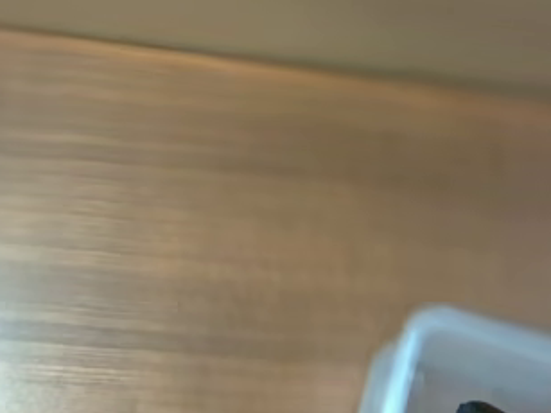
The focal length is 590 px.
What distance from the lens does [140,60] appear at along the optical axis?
0.48 meters

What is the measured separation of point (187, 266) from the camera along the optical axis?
0.42m

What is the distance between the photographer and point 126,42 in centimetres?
48.8

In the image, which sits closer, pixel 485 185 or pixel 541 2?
pixel 541 2

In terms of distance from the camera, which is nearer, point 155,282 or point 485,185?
point 155,282

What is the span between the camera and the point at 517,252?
466 millimetres

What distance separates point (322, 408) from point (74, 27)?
0.36 m

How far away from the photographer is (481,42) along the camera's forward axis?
46.8 cm

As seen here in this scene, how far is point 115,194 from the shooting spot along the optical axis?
43.5cm

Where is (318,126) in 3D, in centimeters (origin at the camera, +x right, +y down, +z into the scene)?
(3.2, -6.4, 48.3)

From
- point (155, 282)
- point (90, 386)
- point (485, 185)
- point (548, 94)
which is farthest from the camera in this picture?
point (548, 94)

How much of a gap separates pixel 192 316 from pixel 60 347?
0.10 metres

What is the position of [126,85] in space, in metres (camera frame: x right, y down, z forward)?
(-0.124, -0.100, 0.473)

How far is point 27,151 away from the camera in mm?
438

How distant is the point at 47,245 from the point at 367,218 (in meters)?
0.24

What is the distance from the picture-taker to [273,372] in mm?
403

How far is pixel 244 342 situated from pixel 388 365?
10.0cm

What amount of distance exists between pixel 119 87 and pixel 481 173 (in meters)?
0.30

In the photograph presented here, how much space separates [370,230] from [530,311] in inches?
4.92

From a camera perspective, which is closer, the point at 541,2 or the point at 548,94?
the point at 541,2

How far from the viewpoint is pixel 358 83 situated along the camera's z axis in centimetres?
50.4

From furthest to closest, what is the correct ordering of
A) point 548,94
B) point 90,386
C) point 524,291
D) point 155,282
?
point 548,94 → point 524,291 → point 155,282 → point 90,386

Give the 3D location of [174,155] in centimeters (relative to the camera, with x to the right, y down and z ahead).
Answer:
(-8.0, -4.0, 45.5)
